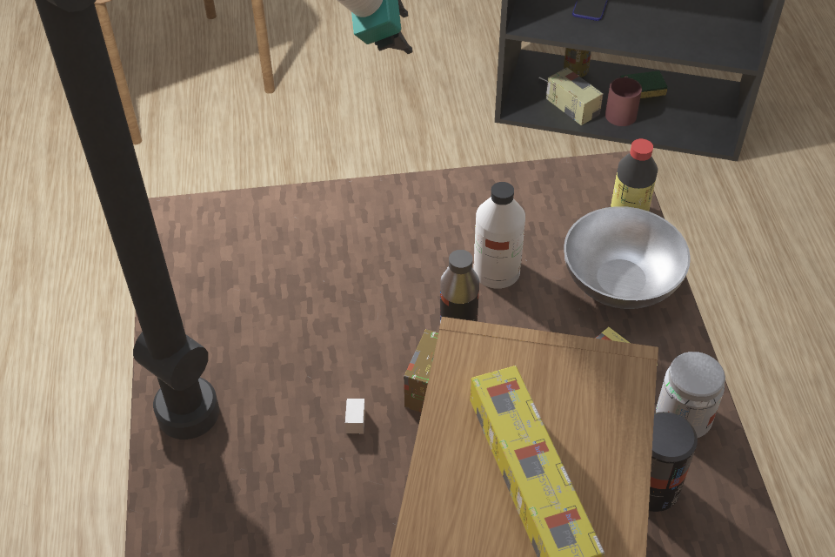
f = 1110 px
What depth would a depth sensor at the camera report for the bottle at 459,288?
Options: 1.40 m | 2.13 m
1.40 m
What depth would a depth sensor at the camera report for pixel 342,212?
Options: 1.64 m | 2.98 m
1.64 m
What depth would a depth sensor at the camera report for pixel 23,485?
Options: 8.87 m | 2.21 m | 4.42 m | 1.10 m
2.21 m
